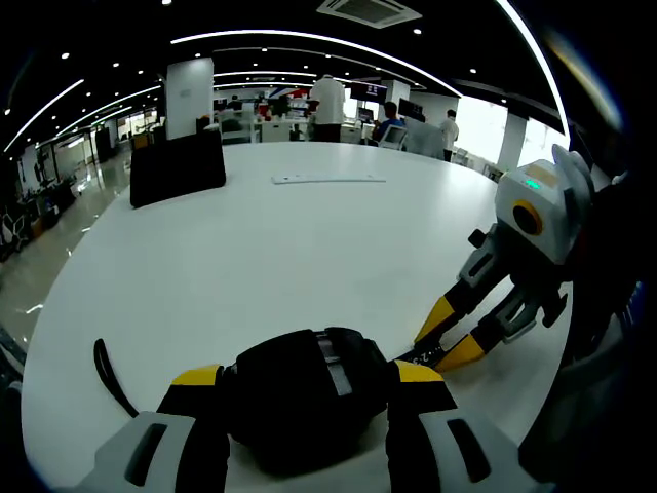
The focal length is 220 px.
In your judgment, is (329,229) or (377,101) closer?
(329,229)

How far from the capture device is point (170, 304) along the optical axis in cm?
18.1

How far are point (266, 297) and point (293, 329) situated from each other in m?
0.044

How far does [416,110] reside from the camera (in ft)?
9.091

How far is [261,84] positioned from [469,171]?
20.308 feet

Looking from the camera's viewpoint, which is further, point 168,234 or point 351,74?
point 351,74

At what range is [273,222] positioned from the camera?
318mm

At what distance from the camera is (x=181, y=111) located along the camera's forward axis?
3.245m

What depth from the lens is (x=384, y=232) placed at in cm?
32.4

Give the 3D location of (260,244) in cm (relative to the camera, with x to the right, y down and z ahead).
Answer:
(-7.3, -1.8, 27.1)

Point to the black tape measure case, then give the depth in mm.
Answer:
(309, 416), 66 mm

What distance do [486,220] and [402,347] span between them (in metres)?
0.501

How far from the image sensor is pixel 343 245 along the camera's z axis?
0.284 m

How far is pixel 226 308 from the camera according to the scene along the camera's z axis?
0.622ft

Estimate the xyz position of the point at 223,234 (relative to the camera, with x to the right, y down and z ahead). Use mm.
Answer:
(-131, -33, 282)

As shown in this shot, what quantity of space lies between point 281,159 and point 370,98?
10.361 feet

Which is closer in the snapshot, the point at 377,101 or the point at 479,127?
the point at 377,101

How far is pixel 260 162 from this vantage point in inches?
23.25
